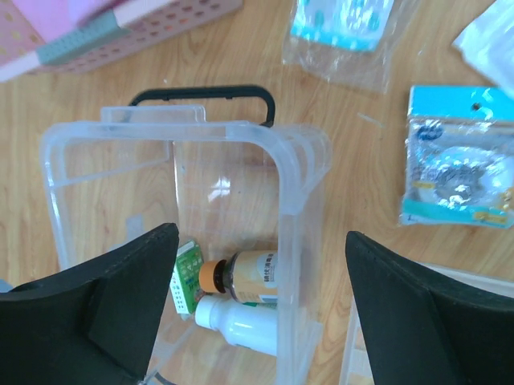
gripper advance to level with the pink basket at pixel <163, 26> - 17.4 cm
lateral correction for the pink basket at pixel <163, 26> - Left: 8.0 cm
